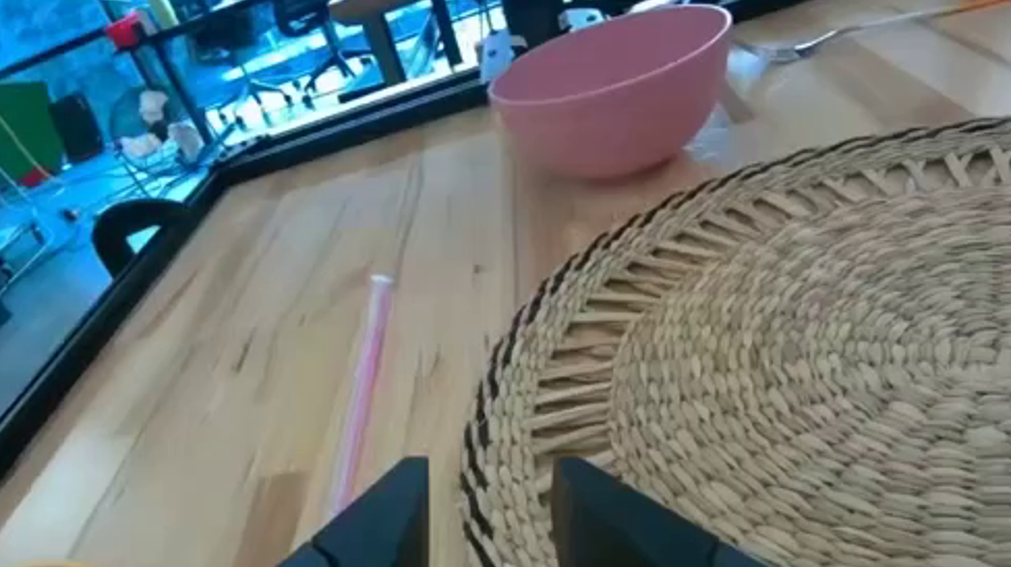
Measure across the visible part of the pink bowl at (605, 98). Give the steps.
Actual span ≈ 13.4 cm
Edge pixels: (510, 133), (727, 61)
Span in the image = sqrt((727 - 510)^2 + (133 - 61)^2) = 229 px
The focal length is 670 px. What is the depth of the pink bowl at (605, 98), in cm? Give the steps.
Distance from the camera = focal length * actual span / span in the image = 670 * 13.4 / 229 = 39.2 cm
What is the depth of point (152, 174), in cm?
413.5
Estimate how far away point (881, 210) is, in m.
0.327
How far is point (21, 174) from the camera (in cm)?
449.5
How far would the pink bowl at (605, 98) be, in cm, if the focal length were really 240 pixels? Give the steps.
Distance from the camera = focal length * actual span / span in the image = 240 * 13.4 / 229 = 14.0 cm
